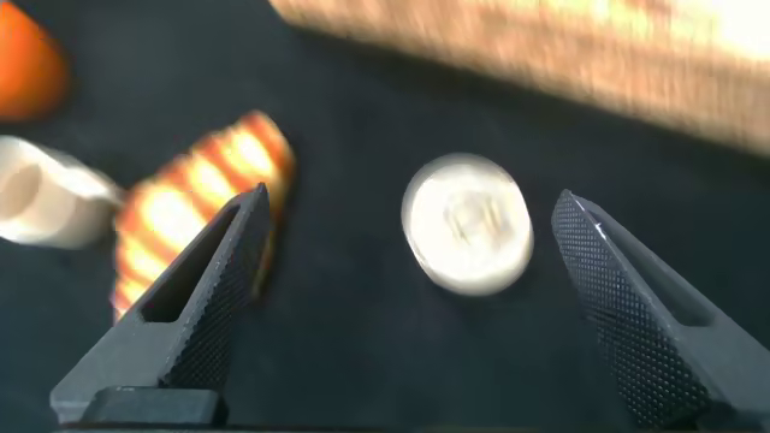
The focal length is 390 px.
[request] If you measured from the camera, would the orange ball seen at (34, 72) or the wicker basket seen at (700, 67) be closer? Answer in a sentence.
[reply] Between the orange ball seen at (34, 72) and the wicker basket seen at (700, 67), the one closer to the camera is the wicker basket.
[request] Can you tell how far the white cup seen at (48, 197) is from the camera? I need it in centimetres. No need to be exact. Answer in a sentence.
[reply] From the lens, the white cup seen at (48, 197) is about 23 centimeters away.
